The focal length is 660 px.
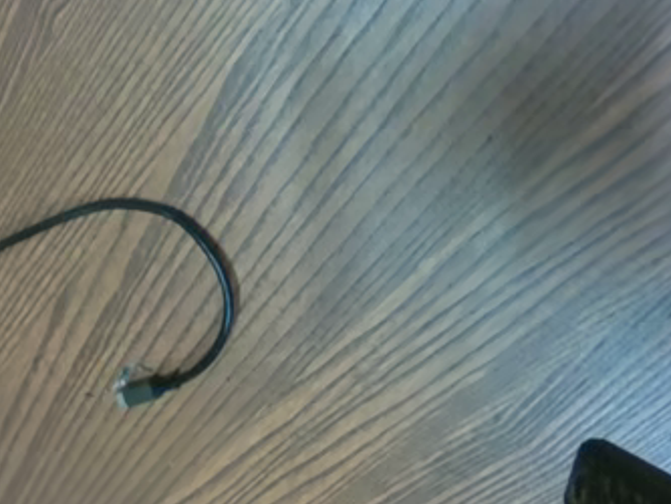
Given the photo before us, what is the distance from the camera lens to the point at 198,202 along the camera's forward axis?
0.308 metres

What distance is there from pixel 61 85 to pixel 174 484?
0.225 metres

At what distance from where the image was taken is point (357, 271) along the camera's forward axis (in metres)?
0.302

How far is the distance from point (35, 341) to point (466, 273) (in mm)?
238

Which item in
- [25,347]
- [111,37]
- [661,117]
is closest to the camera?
[661,117]

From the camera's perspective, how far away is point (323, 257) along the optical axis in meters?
0.304

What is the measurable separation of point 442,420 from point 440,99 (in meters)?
0.148

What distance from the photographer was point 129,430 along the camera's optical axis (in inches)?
14.15

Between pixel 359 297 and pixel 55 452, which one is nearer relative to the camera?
pixel 359 297

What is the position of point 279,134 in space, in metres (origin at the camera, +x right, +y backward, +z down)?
(-0.026, -0.290, -0.053)

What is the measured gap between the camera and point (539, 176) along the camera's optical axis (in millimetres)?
274

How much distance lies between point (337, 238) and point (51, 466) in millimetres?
234

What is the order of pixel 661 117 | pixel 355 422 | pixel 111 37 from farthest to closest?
pixel 355 422, pixel 111 37, pixel 661 117

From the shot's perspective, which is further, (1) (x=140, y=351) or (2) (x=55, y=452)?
(2) (x=55, y=452)

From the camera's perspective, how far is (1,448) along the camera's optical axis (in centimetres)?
38.6

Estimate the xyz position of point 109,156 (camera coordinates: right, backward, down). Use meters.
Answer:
(-0.111, -0.309, -0.047)

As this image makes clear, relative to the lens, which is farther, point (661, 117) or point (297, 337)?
point (297, 337)

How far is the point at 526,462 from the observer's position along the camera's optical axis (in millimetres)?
315

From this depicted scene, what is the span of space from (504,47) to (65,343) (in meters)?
0.268

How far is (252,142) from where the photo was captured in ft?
0.962

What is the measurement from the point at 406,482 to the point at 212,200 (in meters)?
0.168

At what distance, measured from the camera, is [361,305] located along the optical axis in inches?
12.11

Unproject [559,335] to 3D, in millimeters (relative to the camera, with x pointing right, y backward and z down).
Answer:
(94, -294, 35)
